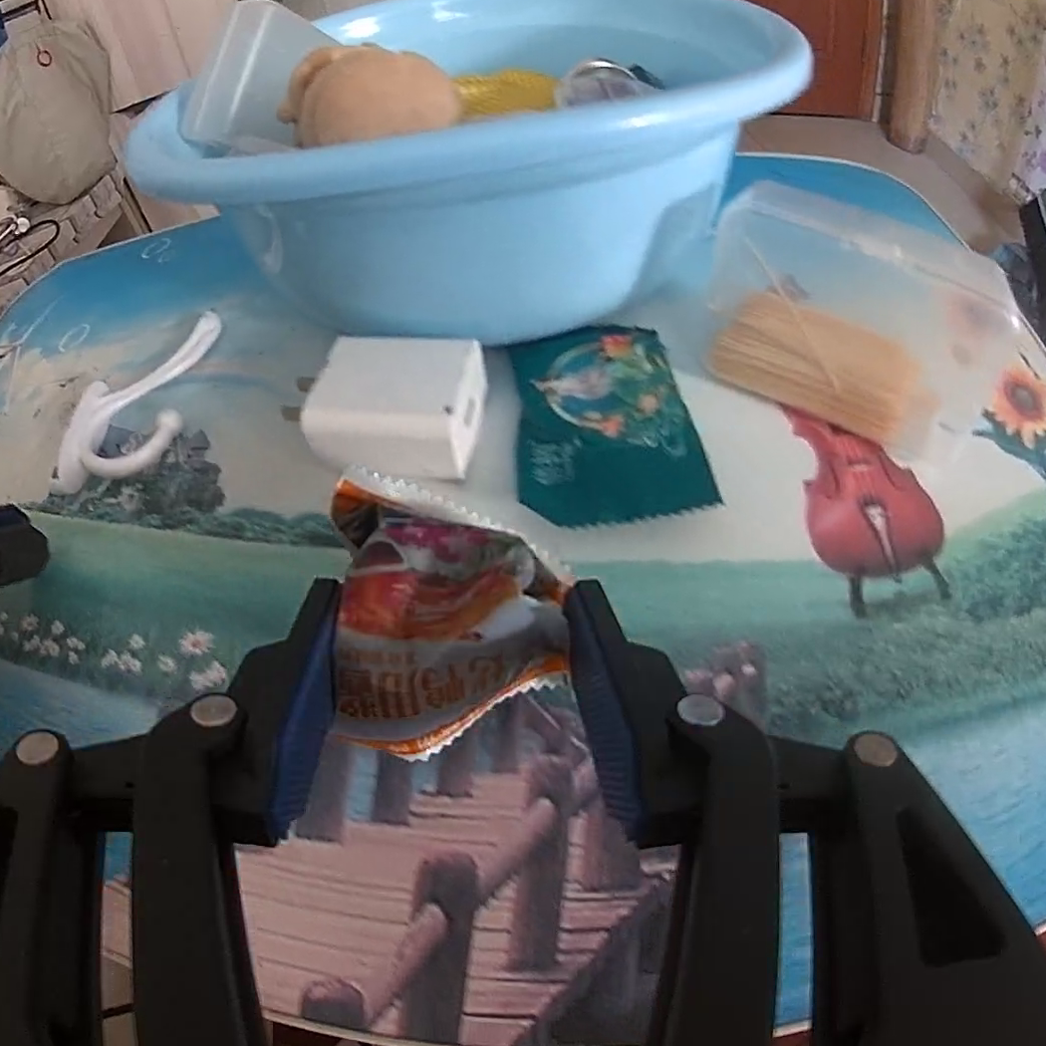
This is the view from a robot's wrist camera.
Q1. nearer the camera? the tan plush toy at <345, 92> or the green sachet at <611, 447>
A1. The tan plush toy.

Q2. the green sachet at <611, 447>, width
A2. 4.9 cm.

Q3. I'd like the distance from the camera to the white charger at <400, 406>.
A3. 16.4 cm.

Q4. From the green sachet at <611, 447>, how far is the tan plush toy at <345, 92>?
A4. 11.8 cm.

